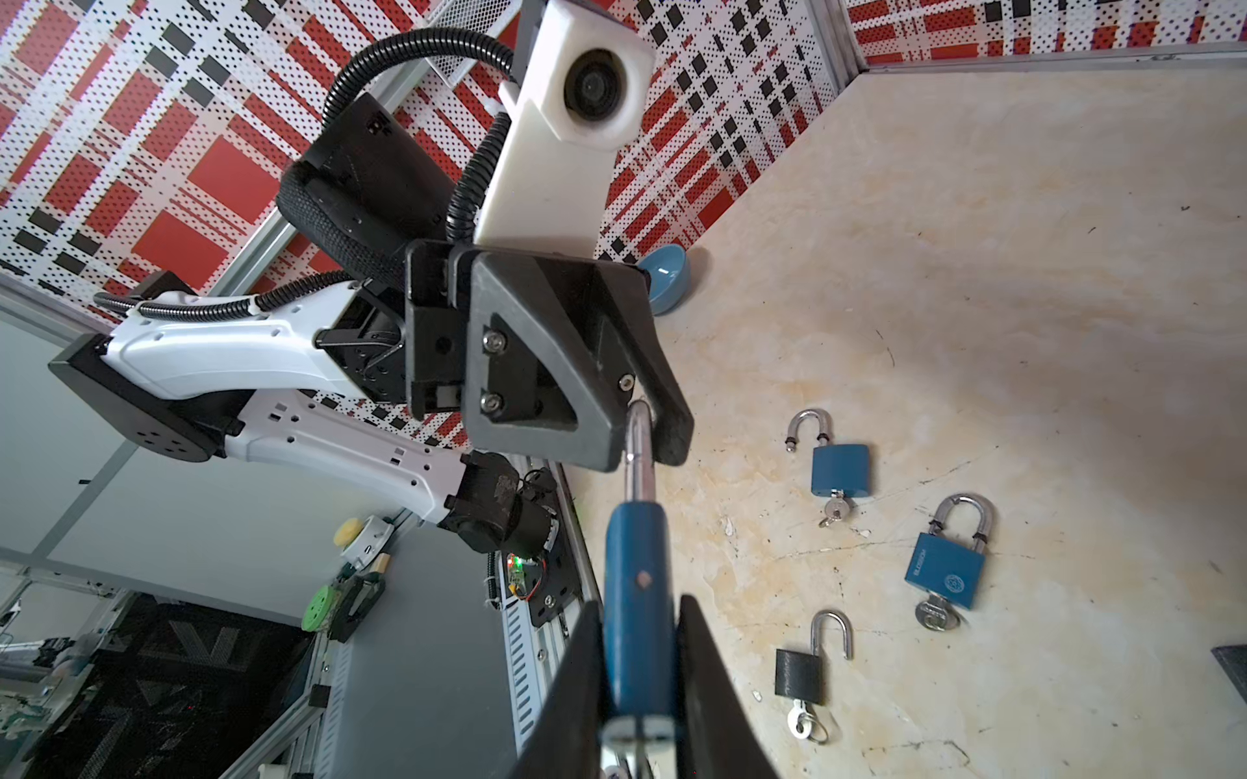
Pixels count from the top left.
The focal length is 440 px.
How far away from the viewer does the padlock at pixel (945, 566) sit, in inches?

It's 11.4 in away.

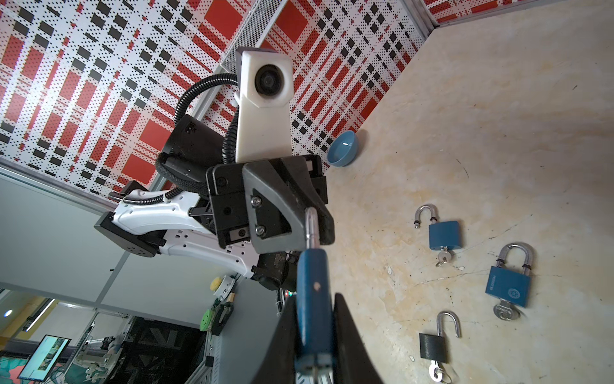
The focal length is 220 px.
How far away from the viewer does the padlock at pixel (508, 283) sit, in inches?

It's 10.3 in away.

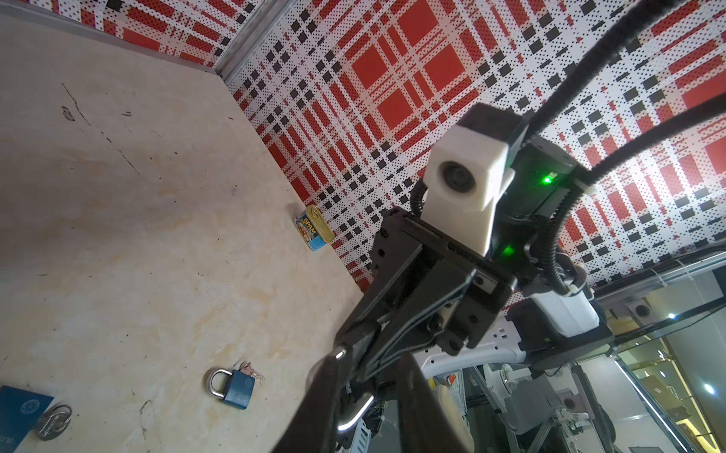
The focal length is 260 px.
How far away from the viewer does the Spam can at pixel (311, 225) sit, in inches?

It's 24.6 in away.

